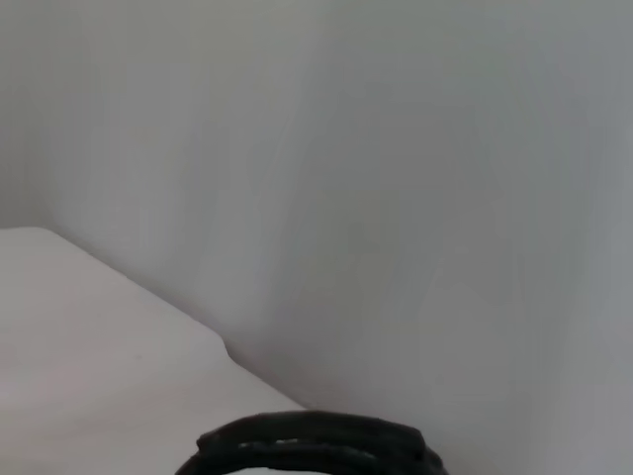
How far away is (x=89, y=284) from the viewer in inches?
27.41

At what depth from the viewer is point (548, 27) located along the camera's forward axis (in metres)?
0.40

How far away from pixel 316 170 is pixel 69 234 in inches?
17.66

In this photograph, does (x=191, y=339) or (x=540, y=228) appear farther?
(x=191, y=339)

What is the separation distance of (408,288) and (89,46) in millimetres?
517

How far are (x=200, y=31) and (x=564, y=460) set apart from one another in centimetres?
51.1

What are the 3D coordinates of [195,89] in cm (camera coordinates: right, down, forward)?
(-13.5, -15.8, 63.5)

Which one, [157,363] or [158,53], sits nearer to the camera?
[157,363]

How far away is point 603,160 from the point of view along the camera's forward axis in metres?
0.39

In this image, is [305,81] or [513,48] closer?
[513,48]

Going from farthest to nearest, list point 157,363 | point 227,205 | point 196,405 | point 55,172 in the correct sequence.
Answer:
point 55,172 > point 227,205 > point 157,363 > point 196,405

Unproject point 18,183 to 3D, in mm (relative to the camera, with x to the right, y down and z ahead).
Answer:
(-458, -83, 909)

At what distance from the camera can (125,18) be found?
27.23 inches

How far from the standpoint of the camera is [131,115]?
71.0cm

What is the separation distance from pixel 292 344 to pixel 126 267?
0.931 ft

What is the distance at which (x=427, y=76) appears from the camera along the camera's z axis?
46.2 centimetres

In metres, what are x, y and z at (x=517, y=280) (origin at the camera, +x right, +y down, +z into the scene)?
(0.139, 0.030, 0.430)

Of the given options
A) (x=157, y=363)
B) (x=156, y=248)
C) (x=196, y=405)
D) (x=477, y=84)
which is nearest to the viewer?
(x=477, y=84)

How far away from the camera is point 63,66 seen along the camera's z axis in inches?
30.92

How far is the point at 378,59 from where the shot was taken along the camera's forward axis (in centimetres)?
49.0

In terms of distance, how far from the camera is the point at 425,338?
0.48m

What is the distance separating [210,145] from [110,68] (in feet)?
0.64

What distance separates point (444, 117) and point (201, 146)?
0.945 ft
